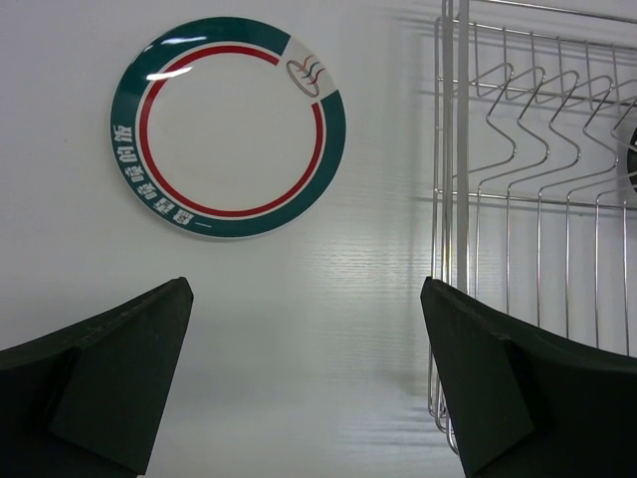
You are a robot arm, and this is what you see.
Which side would I find the banded plate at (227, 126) on relative to my fingers, left or right? Left.
Which direction and how far sideways to align the fingertips with the dish rack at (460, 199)? Round it. Write numbers in words. Fourteen centimetres right.
How far does the camera sit from the dish rack? Round it. Write numbers in words. Thirty-seven centimetres.
